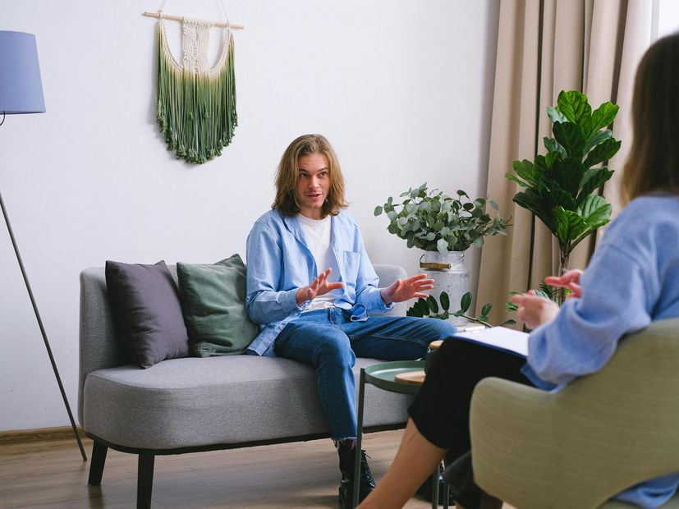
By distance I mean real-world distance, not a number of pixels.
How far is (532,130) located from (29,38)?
7.85ft

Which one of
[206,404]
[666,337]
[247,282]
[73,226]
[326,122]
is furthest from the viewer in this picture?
[326,122]

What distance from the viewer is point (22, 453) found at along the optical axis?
3045 mm

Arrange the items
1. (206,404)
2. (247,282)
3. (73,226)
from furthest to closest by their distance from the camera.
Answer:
(73,226)
(247,282)
(206,404)

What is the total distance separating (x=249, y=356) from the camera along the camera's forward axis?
264 cm

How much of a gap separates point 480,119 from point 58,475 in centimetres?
273

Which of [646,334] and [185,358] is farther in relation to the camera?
[185,358]

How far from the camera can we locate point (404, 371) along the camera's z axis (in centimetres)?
206

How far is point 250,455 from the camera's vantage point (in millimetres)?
3023

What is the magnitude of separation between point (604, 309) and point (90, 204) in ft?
8.35

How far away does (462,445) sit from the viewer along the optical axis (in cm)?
158

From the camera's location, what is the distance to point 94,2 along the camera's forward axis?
10.7 ft

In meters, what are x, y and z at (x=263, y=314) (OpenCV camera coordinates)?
(-0.25, 0.20, 2.68)

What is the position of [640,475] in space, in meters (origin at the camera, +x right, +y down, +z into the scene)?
(0.44, 0.33, 1.18)

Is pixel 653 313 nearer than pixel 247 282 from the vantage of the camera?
Yes

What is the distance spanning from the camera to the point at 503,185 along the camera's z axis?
4.20 metres

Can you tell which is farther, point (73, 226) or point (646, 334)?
point (73, 226)

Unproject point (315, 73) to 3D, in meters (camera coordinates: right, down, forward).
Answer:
(-0.11, -0.85, 3.80)

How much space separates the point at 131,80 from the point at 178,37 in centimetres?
28

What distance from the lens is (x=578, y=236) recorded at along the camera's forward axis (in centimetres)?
357

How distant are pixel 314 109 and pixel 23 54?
4.74 feet

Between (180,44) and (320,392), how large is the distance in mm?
1763

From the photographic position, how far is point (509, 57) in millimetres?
4177
